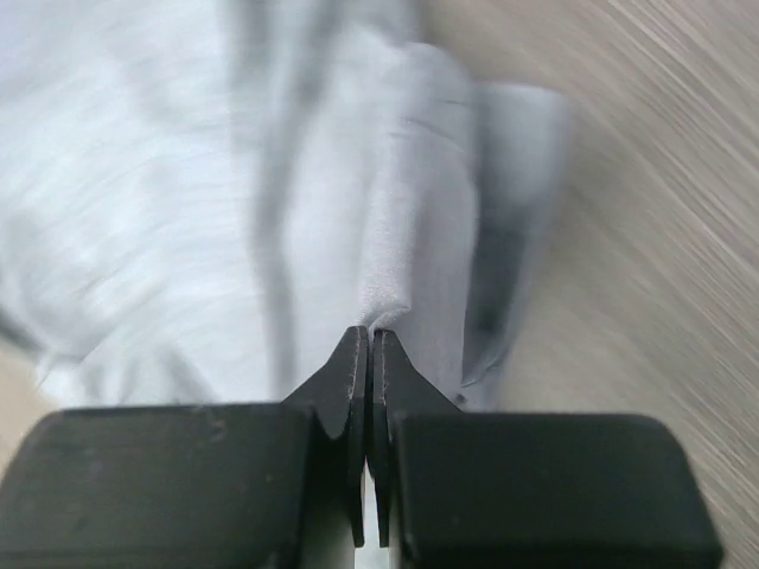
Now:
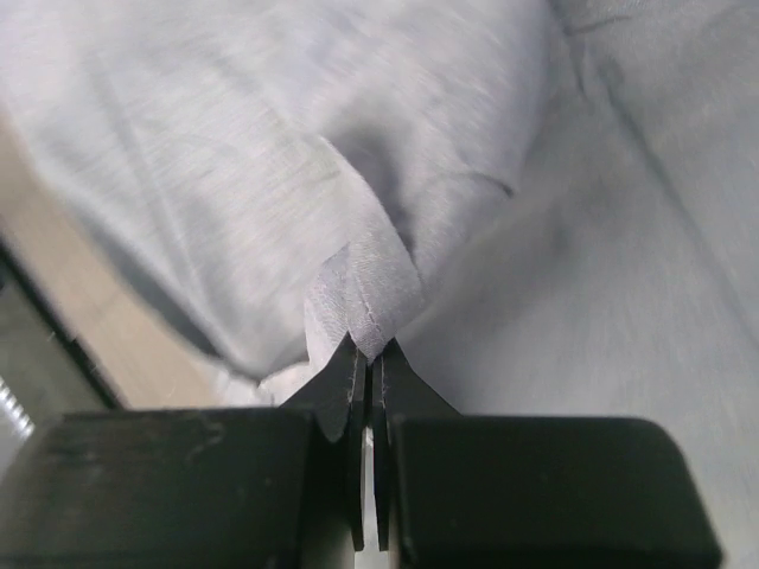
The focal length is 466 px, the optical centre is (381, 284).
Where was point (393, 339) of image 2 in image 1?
on the gripper
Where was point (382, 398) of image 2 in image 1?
on the gripper
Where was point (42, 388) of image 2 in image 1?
out of view
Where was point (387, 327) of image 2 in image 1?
moved
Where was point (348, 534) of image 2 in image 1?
on the gripper
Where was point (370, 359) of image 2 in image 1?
on the gripper
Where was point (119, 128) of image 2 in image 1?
out of view
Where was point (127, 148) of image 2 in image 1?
out of view
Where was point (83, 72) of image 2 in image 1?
out of view
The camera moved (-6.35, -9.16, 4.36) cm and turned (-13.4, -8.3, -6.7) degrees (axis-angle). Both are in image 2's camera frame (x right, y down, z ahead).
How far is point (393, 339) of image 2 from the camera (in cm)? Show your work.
Match in image 1: it moves with the camera, so can't triangulate
Depth by eye ≈ 13.0 cm
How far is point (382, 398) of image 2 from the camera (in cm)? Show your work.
Match in image 1: it moves with the camera, so can't triangulate
Depth by eye ≈ 8.8 cm
